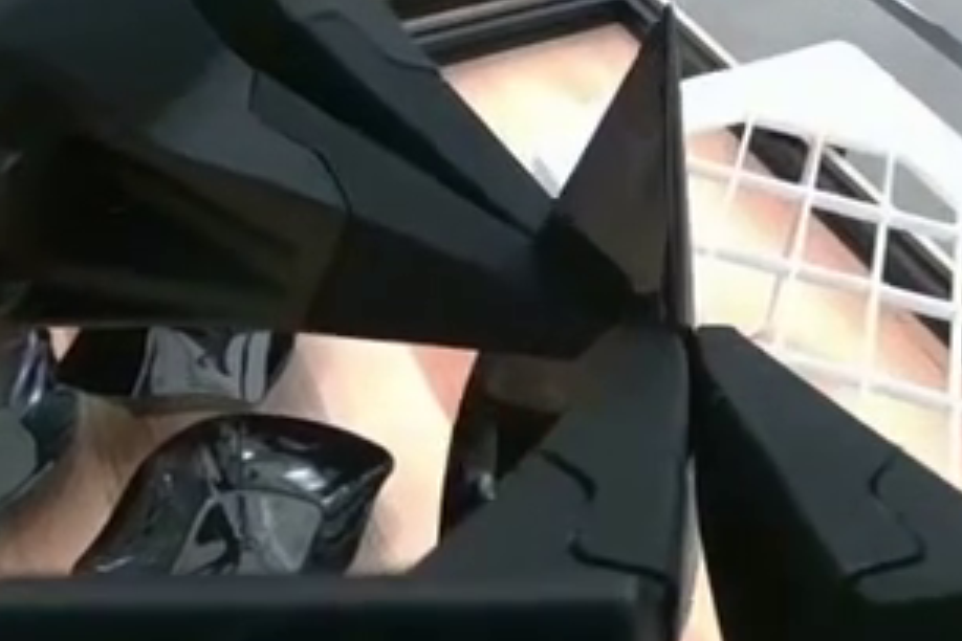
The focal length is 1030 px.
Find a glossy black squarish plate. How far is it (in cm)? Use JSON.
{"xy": [249, 498], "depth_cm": 38.7}
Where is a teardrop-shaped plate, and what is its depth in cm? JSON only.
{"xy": [165, 369], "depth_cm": 43.6}
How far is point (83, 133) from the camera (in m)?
0.115
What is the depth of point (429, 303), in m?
0.128
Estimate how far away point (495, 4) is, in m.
0.677
